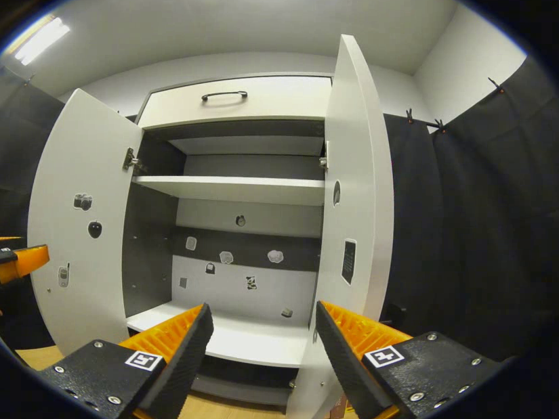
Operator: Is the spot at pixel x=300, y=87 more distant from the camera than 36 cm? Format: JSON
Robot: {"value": false}
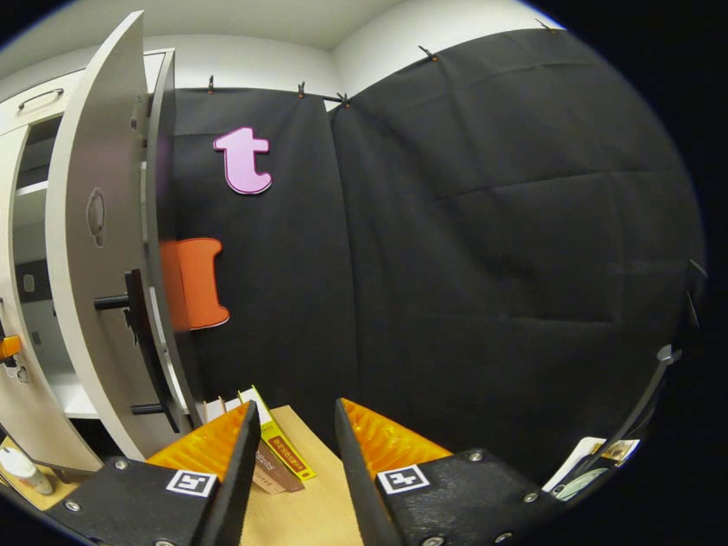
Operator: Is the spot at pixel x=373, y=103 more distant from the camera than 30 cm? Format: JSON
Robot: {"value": true}
